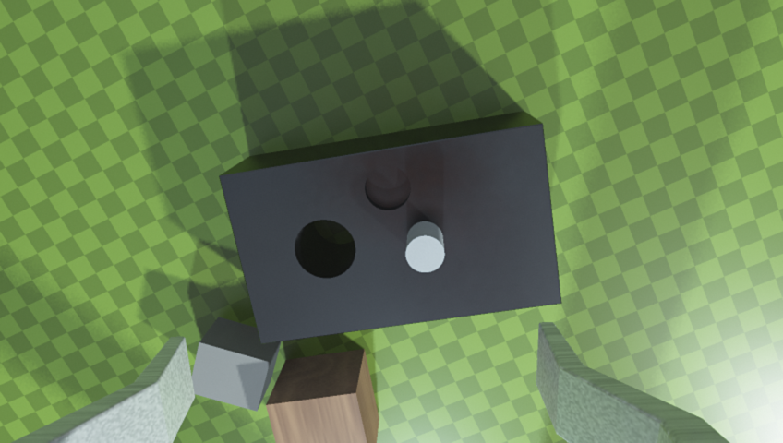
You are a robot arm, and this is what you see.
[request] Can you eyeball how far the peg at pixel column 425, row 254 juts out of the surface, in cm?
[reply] 2.2 centimetres.
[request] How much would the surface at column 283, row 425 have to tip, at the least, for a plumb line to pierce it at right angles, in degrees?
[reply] 0 deg.
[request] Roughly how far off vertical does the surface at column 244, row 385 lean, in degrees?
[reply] 90 deg.
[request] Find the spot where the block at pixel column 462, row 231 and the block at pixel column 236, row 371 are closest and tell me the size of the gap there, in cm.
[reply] 2.0 centimetres.
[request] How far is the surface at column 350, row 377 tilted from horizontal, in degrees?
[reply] 90 deg.
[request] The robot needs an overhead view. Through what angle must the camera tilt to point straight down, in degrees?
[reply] 16 deg.
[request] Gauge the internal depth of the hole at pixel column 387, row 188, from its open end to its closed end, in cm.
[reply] 0.5 centimetres.
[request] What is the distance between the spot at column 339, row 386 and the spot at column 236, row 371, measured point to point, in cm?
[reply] 5.5 centimetres.
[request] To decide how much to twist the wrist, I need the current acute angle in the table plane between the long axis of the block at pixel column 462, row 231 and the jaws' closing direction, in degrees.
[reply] 7 deg.
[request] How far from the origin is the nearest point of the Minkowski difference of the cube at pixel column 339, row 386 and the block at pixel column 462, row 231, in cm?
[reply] 3.5 centimetres.
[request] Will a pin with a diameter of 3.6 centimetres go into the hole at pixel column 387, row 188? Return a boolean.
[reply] False
